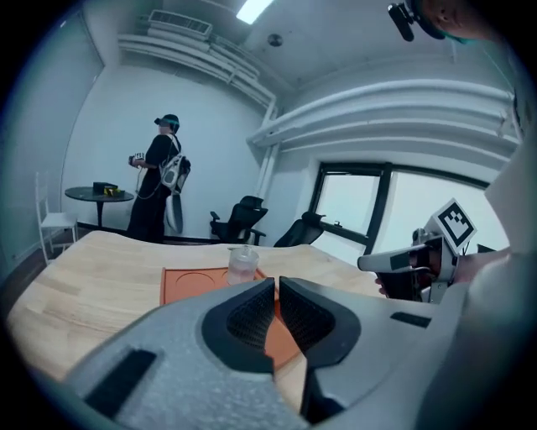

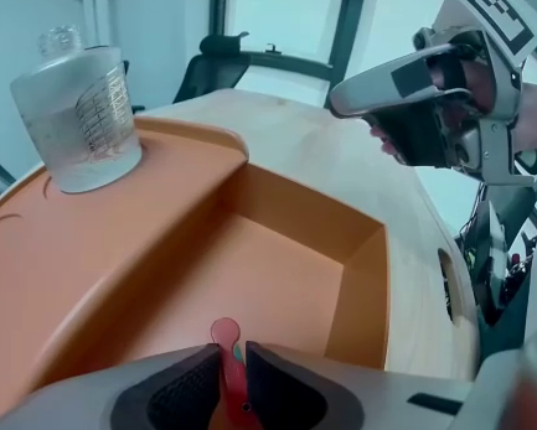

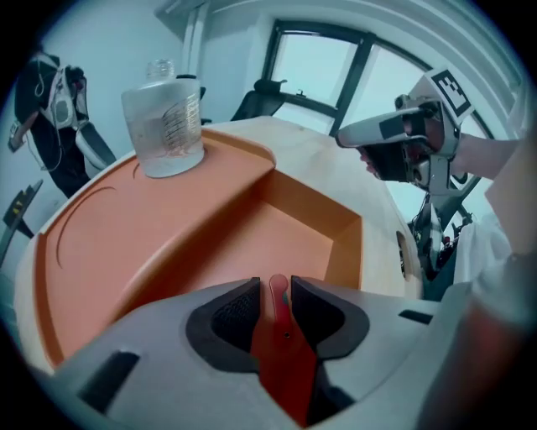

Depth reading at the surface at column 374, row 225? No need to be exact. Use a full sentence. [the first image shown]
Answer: The photo places the surface at column 374, row 225 at a depth of 4 ft.
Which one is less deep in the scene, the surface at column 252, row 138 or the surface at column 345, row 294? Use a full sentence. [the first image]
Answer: Checking the surface at column 252, row 138 against the surface at column 345, row 294, the one with less depth is the surface at column 345, row 294.
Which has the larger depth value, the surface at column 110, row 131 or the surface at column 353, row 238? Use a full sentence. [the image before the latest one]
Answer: Of the surface at column 110, row 131 and the surface at column 353, row 238, the camera is farther from the surface at column 353, row 238.
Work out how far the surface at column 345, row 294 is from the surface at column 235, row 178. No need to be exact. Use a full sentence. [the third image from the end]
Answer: The real-world distance between the surface at column 345, row 294 and the surface at column 235, row 178 is approximately 7 ft.
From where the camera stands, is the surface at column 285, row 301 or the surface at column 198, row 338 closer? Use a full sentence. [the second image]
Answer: Of the surface at column 285, row 301 and the surface at column 198, row 338, the shallower in depth is the surface at column 198, row 338.
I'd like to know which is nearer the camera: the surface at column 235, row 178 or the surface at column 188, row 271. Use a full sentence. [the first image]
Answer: Comparing the surface at column 235, row 178 with the surface at column 188, row 271, the nearer to the camera is the surface at column 188, row 271.
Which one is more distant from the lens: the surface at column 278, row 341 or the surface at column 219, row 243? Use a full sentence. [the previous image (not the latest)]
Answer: Of the two, the surface at column 278, row 341 and the surface at column 219, row 243, the farther is the surface at column 219, row 243.
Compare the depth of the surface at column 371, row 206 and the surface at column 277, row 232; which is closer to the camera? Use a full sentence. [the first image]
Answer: Comparing the surface at column 371, row 206 with the surface at column 277, row 232, the nearer to the camera is the surface at column 371, row 206.
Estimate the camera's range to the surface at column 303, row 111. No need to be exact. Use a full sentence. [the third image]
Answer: Seen from the camera, the surface at column 303, row 111 lies at a depth of 4 ft.
